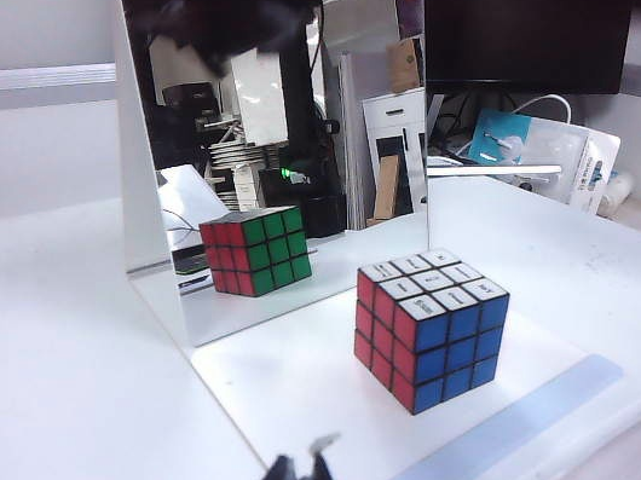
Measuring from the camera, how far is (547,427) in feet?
0.853

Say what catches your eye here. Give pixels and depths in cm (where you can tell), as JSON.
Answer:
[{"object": "mirror", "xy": [263, 144]}, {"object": "cube", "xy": [428, 328], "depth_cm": 25.0}, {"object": "pale base plate", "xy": [492, 428], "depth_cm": 26.0}]

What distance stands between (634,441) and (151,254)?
30.0 centimetres

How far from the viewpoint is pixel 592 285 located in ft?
1.267

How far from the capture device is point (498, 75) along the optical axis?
632mm

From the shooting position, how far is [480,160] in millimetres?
716

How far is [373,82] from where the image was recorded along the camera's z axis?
35.8 cm

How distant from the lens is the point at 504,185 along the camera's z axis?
57.9 centimetres

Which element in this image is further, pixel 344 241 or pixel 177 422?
pixel 344 241

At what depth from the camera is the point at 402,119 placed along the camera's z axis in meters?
0.374

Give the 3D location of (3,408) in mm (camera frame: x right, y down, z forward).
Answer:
(-155, 82, 279)

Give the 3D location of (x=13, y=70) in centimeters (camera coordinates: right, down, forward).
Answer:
(-28.1, -15.6, 53.2)

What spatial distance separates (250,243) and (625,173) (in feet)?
1.855

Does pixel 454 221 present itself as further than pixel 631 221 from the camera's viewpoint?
No

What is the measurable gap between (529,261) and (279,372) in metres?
0.228

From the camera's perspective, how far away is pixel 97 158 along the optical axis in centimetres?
58.9

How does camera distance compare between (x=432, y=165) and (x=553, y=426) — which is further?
(x=432, y=165)

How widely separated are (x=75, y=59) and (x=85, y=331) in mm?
349
